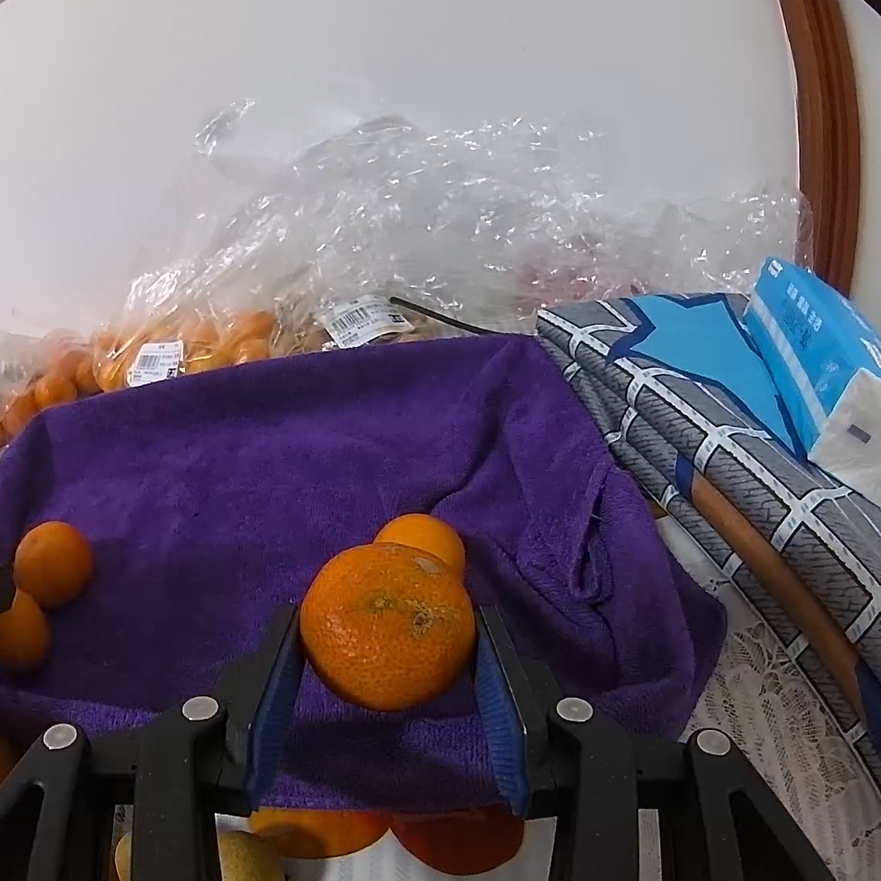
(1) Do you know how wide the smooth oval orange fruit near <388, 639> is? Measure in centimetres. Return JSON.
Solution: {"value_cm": 3.9}
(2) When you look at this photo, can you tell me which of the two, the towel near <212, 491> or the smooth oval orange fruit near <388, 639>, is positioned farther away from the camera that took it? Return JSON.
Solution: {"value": "towel"}
